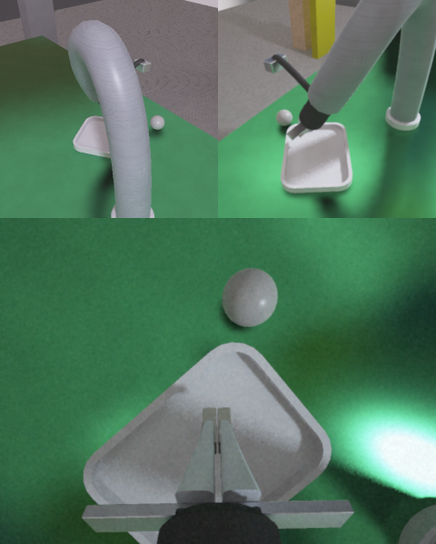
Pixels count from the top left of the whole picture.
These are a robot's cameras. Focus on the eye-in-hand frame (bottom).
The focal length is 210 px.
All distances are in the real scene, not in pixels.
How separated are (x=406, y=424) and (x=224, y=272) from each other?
0.744 ft

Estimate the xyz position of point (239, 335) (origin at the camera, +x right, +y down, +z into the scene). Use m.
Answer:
(0.020, -0.042, 0.190)

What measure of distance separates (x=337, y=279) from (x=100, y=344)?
218 millimetres

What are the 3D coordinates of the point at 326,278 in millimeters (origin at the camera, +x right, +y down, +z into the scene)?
(96, -91, 187)

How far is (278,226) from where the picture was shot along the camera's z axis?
0.180 meters

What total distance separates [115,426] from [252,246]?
0.667ft

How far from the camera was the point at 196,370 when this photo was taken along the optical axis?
176 millimetres

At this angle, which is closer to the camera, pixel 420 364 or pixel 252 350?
pixel 252 350

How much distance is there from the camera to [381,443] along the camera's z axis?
208mm

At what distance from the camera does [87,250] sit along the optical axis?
0.177 m

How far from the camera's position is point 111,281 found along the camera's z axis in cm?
18.0

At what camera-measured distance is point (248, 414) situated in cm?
19.6

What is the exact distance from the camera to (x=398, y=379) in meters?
0.201

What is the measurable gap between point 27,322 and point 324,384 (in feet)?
0.889

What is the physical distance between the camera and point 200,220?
177 millimetres
